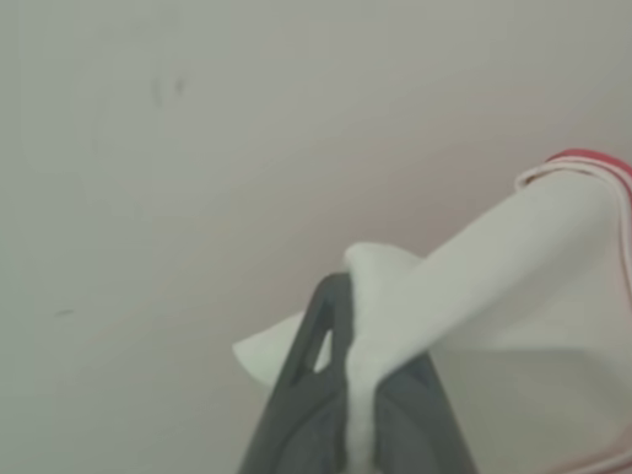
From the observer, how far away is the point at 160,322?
39.4cm

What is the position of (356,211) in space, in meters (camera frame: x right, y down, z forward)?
(0.027, -0.016, 0.383)

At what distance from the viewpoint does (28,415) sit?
0.406 metres

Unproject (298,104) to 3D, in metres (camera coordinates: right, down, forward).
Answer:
(-0.009, -0.075, 0.345)

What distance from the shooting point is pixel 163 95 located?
1.080ft

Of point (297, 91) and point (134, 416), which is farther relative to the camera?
point (134, 416)

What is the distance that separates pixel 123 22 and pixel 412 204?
7.74 inches

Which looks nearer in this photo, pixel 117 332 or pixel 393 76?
pixel 393 76

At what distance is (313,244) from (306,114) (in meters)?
0.086

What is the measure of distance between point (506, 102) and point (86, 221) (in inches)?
10.26

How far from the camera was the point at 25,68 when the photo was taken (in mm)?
311

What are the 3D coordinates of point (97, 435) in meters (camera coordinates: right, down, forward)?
(-0.149, 0.136, 0.425)

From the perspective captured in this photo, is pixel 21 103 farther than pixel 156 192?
No

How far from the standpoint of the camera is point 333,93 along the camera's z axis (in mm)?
346

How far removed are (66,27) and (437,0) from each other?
0.636 feet

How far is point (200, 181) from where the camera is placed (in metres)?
0.355

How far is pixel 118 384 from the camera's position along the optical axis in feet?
1.340

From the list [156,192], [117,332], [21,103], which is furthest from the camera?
[117,332]

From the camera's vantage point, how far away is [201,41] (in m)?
0.321

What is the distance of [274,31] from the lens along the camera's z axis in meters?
0.325

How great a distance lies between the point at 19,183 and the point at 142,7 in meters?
0.115

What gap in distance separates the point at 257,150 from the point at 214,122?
0.029 m

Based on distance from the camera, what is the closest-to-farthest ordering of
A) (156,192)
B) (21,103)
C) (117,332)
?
1. (21,103)
2. (156,192)
3. (117,332)
